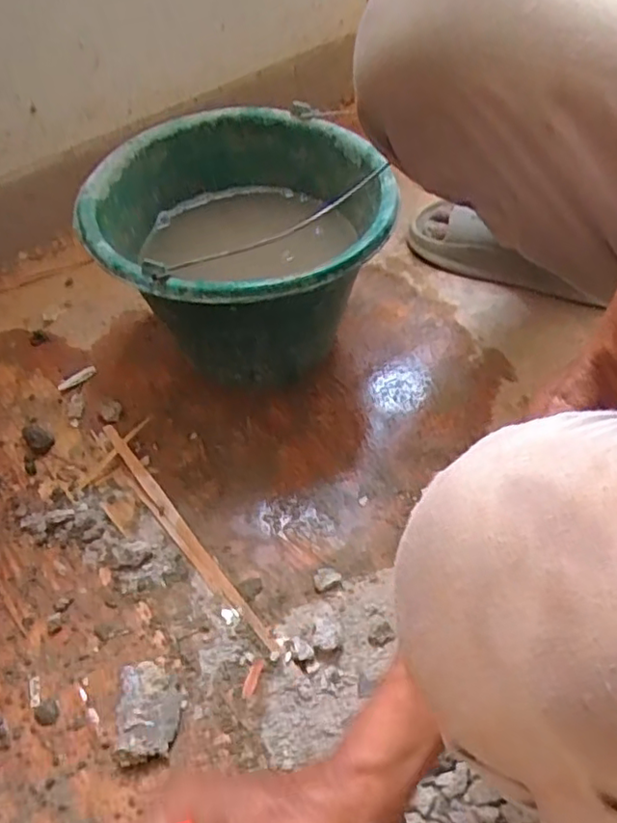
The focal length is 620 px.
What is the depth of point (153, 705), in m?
0.444
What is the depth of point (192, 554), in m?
0.536
